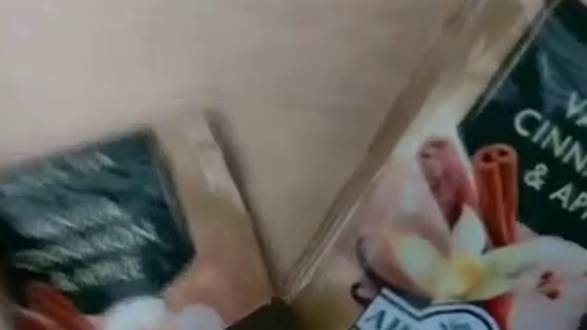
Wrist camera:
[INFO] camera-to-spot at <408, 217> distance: 94 millimetres.
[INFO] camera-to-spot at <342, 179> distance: 100 millimetres.
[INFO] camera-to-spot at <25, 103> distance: 111 millimetres.
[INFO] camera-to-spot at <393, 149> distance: 92 millimetres.
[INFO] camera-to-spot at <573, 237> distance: 88 millimetres.
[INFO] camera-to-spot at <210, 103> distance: 102 millimetres.
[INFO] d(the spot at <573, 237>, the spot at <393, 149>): 33 millimetres.
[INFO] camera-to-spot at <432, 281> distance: 95 millimetres.
